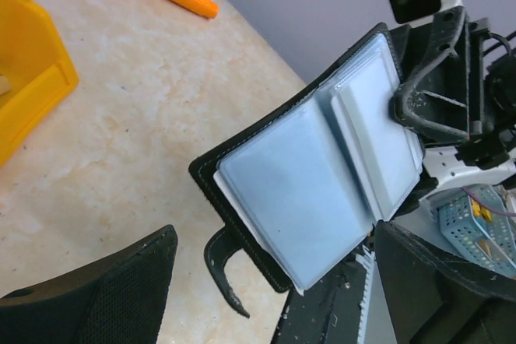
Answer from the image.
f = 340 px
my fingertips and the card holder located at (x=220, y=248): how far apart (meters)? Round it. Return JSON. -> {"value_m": 0.05}
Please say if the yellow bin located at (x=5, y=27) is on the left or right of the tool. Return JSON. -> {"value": "left"}
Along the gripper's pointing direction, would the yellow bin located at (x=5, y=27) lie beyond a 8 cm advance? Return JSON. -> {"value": true}
